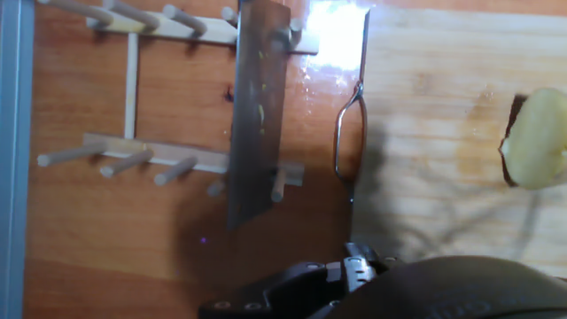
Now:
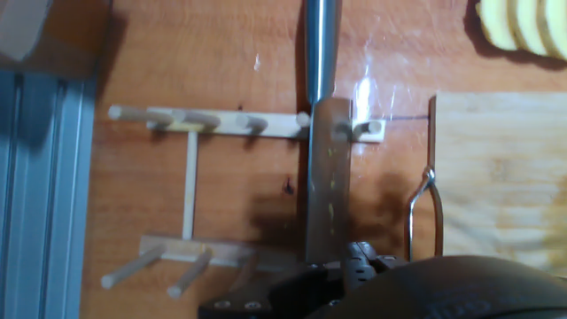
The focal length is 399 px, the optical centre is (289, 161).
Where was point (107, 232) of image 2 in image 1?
[51, 131]
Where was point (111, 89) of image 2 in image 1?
out of view
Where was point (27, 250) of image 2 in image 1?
out of view
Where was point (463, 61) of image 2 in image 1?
out of view
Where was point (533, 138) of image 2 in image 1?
[455, 55]
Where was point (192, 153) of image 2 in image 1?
[134, 56]
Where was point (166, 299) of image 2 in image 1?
[110, 195]
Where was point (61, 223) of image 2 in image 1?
[6, 121]
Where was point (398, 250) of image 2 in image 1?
[327, 157]
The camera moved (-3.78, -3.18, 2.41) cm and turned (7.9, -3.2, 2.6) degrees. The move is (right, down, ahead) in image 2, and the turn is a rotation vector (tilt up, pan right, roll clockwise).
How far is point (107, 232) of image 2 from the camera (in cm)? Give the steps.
In image 1: (51, 131)
Lens distortion: small
Corrected for the turn = (51, 131) rotated by (-7.9, 3.2, -2.6) degrees = (80, 196)
Parallax in y = 196 − 232 = -36 px
Pixels from centre = 196 − 161 = 35 px
Depth = (focal length × move down − pixels from centre × move ahead) / parallax = (399 × (-3.18) − 35 × 2.41) / (-36) = (-1268.82 − 84.35) / (-36) = -1353.17 / (-36) = 37.6 cm
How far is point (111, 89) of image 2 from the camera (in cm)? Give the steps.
In image 1: out of view, so can't triangulate
Depth ≈ 38.0 cm
